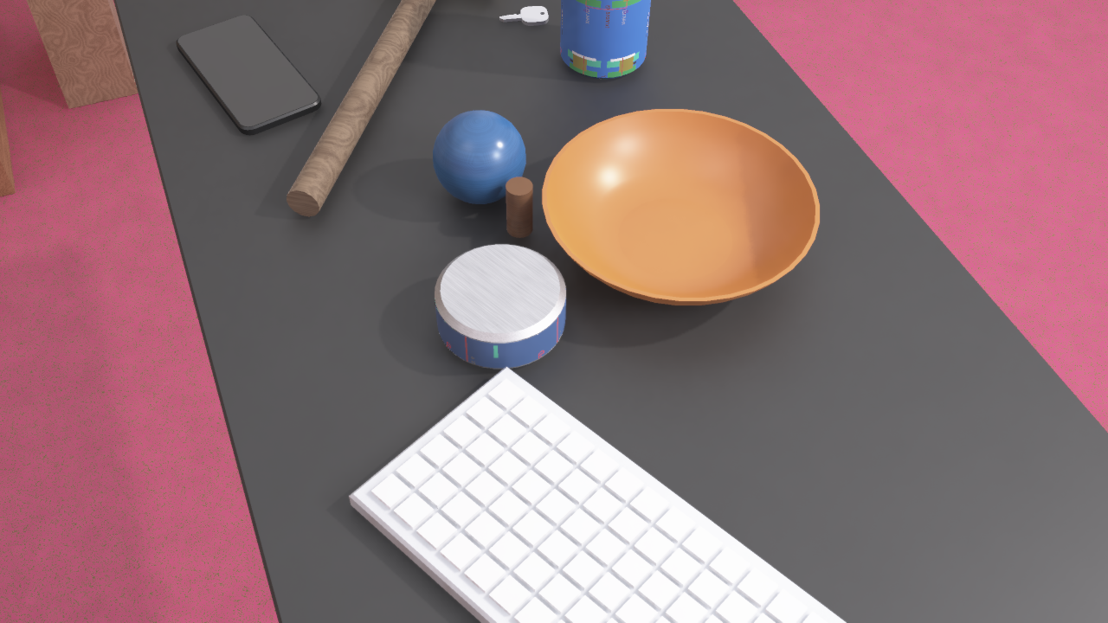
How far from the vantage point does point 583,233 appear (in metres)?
0.798

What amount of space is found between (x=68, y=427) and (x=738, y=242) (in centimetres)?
131.8

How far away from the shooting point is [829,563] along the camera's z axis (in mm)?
647

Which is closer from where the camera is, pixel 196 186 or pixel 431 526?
pixel 431 526

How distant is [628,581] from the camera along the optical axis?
62.0 centimetres

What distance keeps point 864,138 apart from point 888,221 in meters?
1.472

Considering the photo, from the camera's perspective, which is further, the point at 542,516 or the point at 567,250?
the point at 567,250

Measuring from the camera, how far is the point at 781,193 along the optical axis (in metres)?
0.810

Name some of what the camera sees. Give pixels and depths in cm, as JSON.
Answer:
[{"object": "can", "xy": [500, 305], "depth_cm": 72.4}, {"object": "bowl", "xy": [680, 206], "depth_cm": 83.0}]

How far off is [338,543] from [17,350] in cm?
142.3

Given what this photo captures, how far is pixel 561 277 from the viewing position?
745mm

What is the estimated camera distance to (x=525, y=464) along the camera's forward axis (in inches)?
26.45

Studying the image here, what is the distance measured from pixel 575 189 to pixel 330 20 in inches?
12.30

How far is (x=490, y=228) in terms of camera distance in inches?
32.22

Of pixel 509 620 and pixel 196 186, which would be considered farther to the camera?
pixel 196 186

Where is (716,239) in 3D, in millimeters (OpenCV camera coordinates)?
(115, -51, 809)

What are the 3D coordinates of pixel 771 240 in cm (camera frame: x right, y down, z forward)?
(15.1, -4.9, 79.4)

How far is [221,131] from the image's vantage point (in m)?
0.884
